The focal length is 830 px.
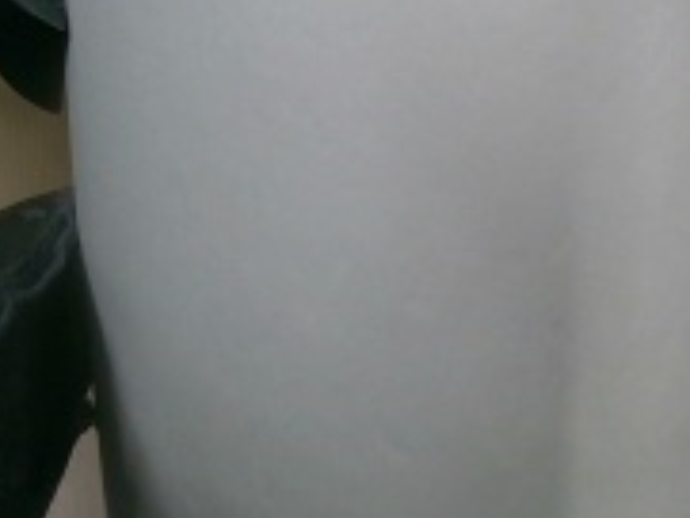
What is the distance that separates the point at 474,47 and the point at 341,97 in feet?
0.034

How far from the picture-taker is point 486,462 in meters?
0.066

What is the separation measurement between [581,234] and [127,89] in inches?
1.53

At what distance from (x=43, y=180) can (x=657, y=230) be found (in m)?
0.271

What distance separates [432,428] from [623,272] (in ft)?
0.063

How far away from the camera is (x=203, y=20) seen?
0.063 m

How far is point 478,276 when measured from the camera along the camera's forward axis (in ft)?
0.207

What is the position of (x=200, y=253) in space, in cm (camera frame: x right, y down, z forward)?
(-1.2, -0.1, 6.7)

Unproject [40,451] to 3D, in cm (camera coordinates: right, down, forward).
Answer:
(-2.8, 1.7, 7.6)

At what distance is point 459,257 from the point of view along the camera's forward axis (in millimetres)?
63

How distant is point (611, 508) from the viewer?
6.9 cm

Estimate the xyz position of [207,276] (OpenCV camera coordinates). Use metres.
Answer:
(-0.011, 0.001, 0.067)

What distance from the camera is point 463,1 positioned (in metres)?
0.059

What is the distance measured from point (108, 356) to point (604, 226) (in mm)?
46

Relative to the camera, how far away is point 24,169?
0.997ft

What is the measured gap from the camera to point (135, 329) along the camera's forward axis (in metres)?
0.074

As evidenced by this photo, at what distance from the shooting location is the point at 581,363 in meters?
0.066
